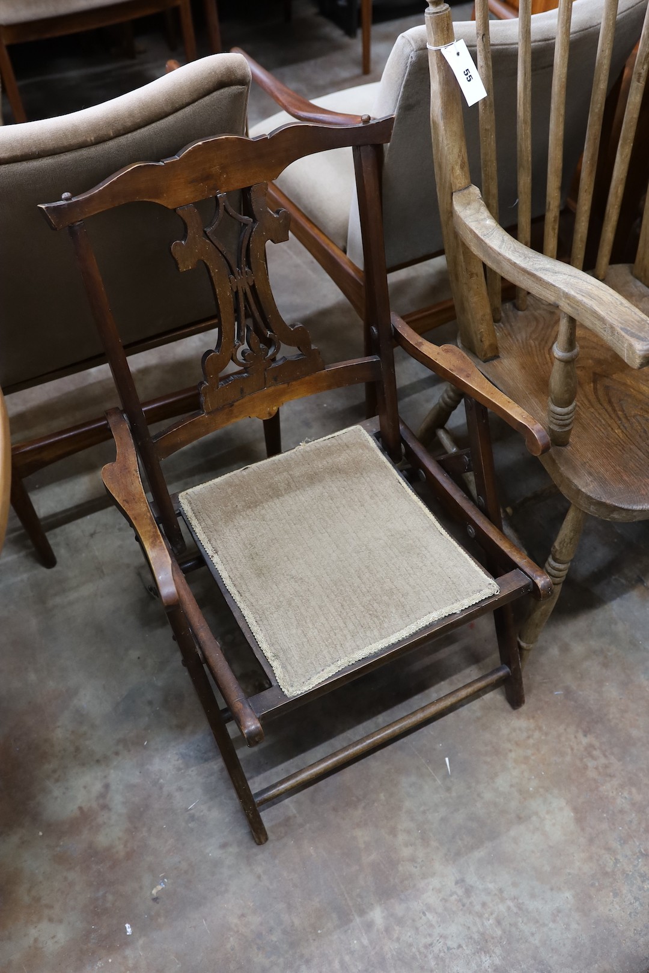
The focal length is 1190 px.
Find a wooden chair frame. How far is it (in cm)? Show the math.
Pixel: (265, 405)
Edges: (221, 137), (372, 745)
Size in pixels = √((372 − 221)² + (745 − 137)²) = 626 px
True size ≈ 89.2 cm
Depth = focal length × true size ÷ size in pixels = 1190 × 89.2 ÷ 626 = 169.6 cm
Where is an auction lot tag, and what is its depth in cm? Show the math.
Pixel: (464, 71)
Edges: (452, 43), (478, 100)
Size in pixels = √((478 − 452)² + (100 − 43)²) = 63 px
True size ≈ 8.8 cm
Depth = focal length × true size ÷ size in pixels = 1190 × 8.8 ÷ 63 = 166.2 cm
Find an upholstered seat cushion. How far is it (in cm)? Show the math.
Pixel: (331, 555)
Edges: (182, 499), (471, 604)
Size in pixels = √((471 − 182)² + (604 − 499)²) = 307 px
True size ≈ 44.9 cm
Depth = focal length × true size ÷ size in pixels = 1190 × 44.9 ÷ 307 = 174.0 cm
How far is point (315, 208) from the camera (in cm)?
221.1
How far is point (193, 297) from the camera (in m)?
1.99
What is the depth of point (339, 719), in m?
1.97
